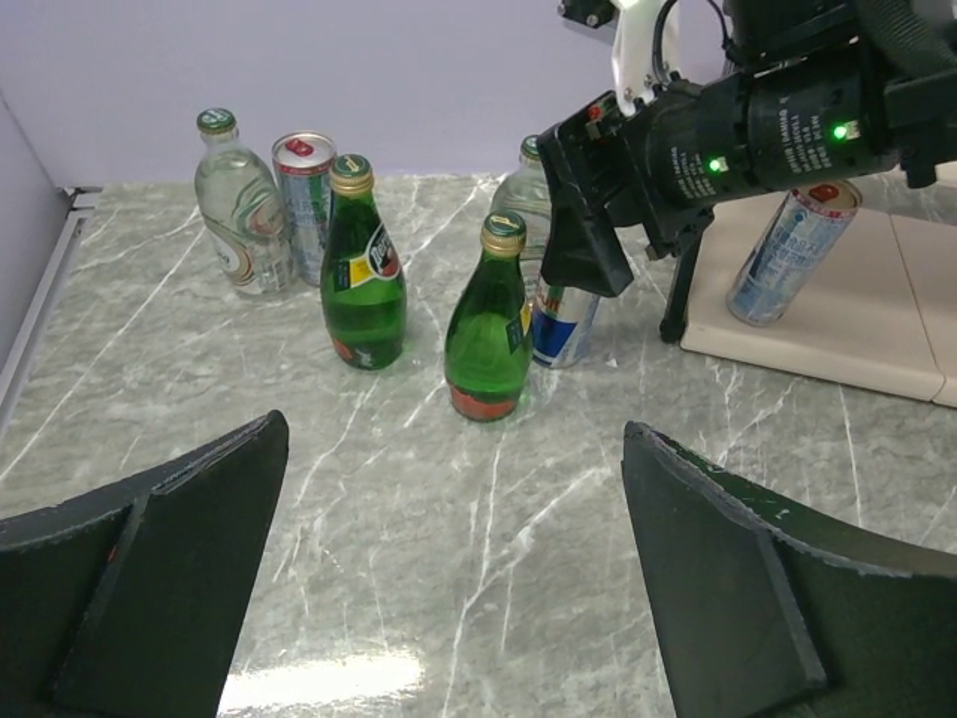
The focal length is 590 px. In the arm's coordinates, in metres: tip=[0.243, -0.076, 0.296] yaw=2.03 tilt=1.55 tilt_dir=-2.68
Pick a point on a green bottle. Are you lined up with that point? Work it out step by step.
Green bottle: pixel (489, 337)
Where the gripper would land if it went straight down: (428, 667)
Gap right in the image ≈ 0.028 m
Gap up in the image ≈ 0.187 m
Image right, in the arm's axes = (cos(yaw), sin(yaw)) = (cos(2.03), sin(2.03)) = (-0.443, 0.896)
Image up, in the arm's axes = (-sin(yaw), cos(yaw)) = (-0.896, -0.443)
Move = gap right × image right + gap up × image up = 0.028 × (-0.443, 0.896) + 0.187 × (-0.896, -0.443) = (-0.180, -0.058) m
Goal = tip + move = (0.243, -0.076) + (-0.180, -0.058) = (0.063, -0.134) m
Distance to move = √((-0.180)² + (-0.058)²) = 0.189 m
Lined up (within 0.02 m)? 0.189 ≥ 0.02, so no
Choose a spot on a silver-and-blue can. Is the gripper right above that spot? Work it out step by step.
Silver-and-blue can: pixel (562, 314)
Where the gripper would land if it went straight down: (428, 667)
Gap right in the image ≈ 0.090 m
Gap up in the image ≈ 0.245 m
Image right, in the arm's axes = (cos(yaw), sin(yaw)) = (cos(2.03), sin(2.03)) = (-0.443, 0.896)
Image up, in the arm's axes = (-sin(yaw), cos(yaw)) = (-0.896, -0.443)
Move = gap right × image right + gap up × image up = 0.090 × (-0.443, 0.896) + 0.245 × (-0.896, -0.443) = (-0.259, -0.028) m
Goal = tip + move = (0.243, -0.076) + (-0.259, -0.028) = (-0.016, -0.104) m
Distance to move = √((-0.259)² + (-0.028)²) = 0.261 m
Lined up (within 0.02 m)? 0.261 ≥ 0.02, so no
